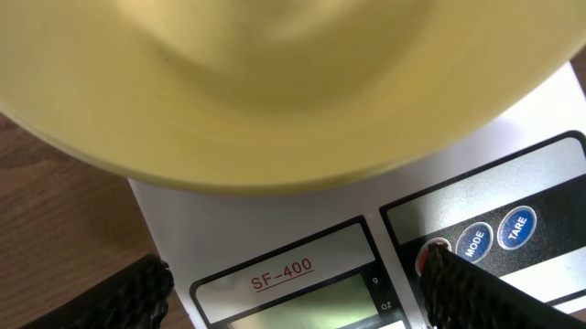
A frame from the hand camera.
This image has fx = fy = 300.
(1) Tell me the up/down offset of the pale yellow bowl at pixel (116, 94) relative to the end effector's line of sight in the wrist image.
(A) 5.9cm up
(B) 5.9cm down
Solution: (A)
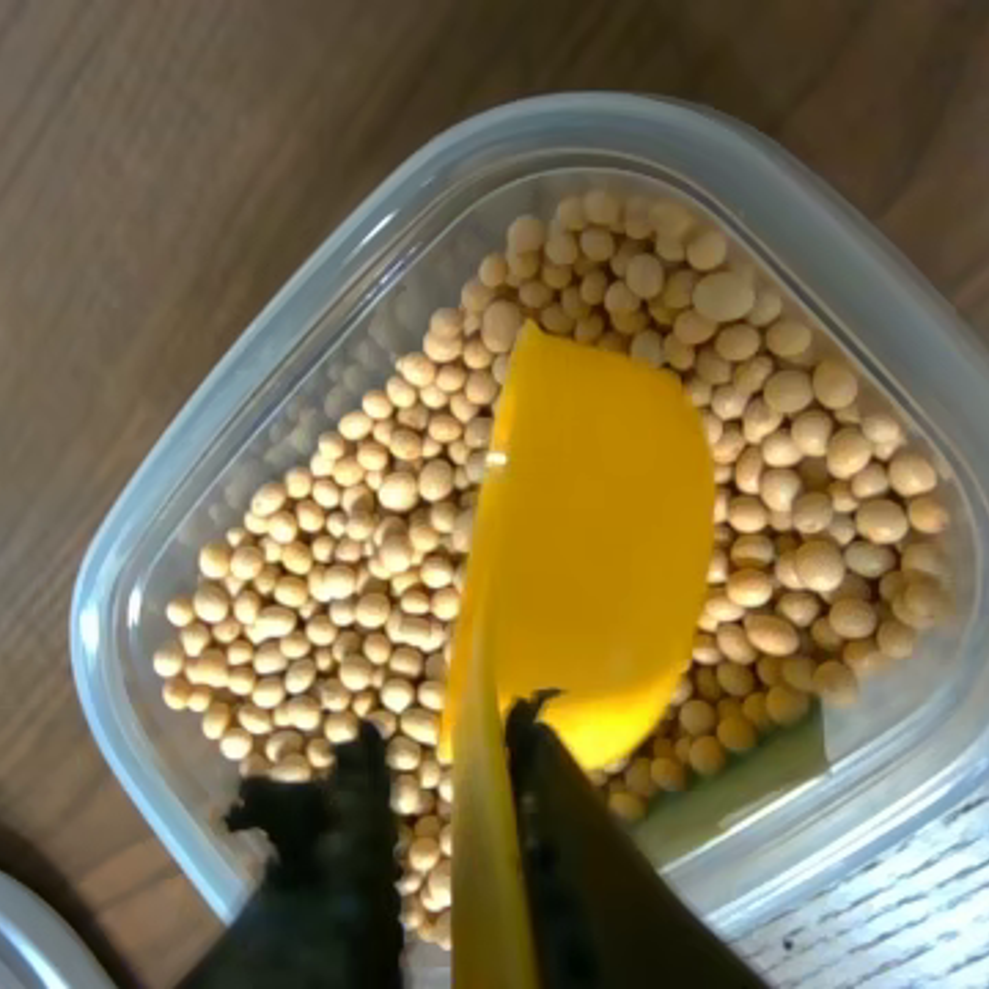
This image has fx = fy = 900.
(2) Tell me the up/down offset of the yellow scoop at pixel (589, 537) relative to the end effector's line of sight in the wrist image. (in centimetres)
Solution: 1.5cm up
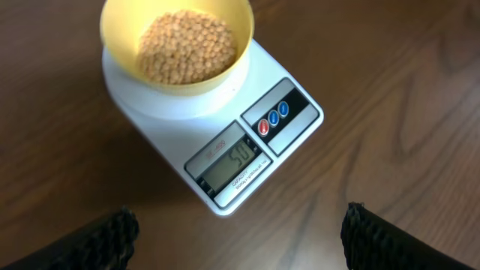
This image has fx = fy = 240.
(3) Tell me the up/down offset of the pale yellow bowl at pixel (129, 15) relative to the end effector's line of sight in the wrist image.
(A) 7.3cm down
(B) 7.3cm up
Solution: (B)
